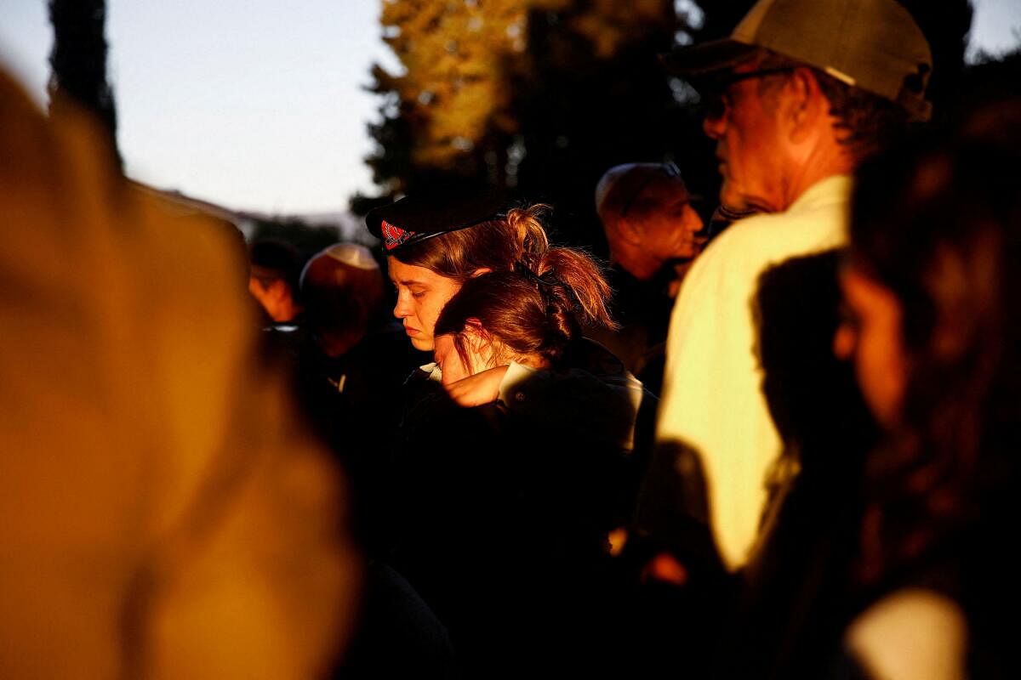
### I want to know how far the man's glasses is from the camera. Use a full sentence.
Along the camera's viewing axis, the man's glasses is 1.51 meters out.

